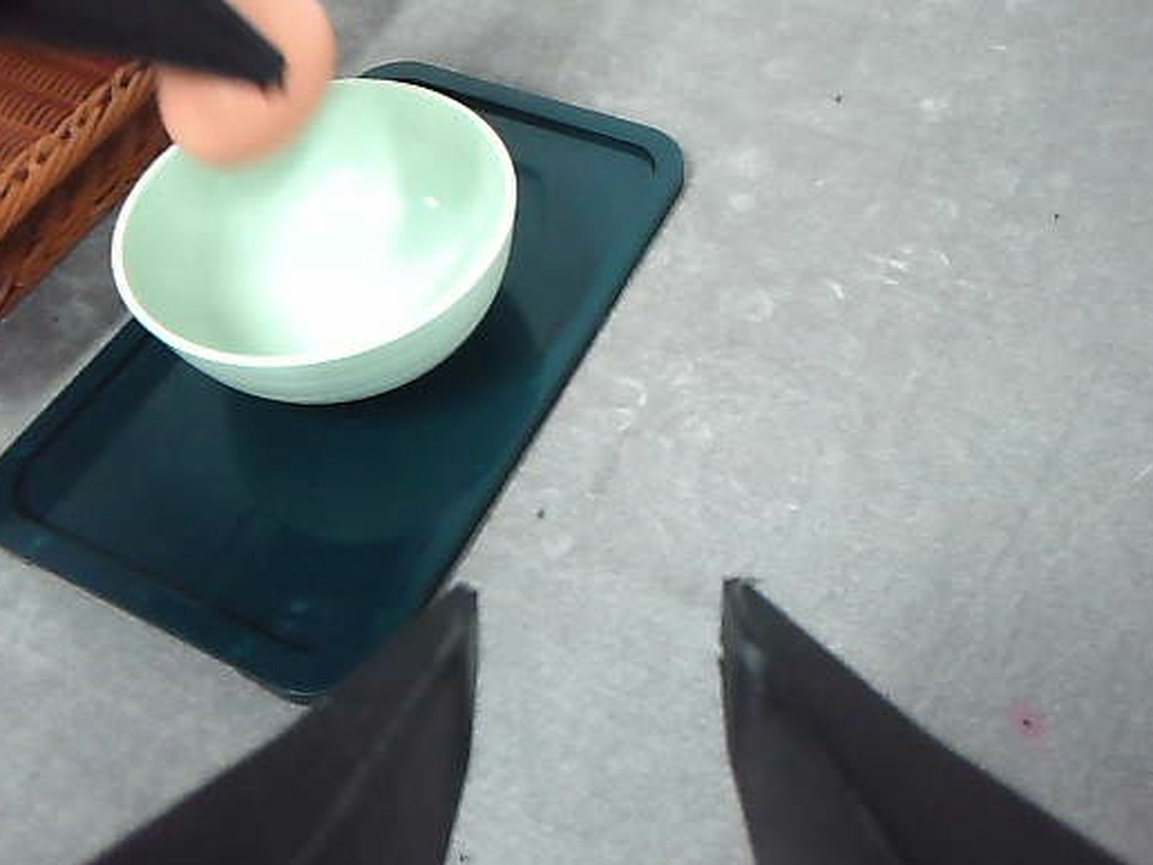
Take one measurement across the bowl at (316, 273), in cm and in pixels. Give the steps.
Physical size ≈ 12.4 cm
Edge pixels: (144, 324), (513, 174)
Apparent size = √((513 - 144)² + (324 - 174)²) = 398 px
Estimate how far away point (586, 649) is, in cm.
31.2
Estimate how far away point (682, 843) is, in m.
0.279
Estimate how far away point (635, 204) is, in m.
0.416
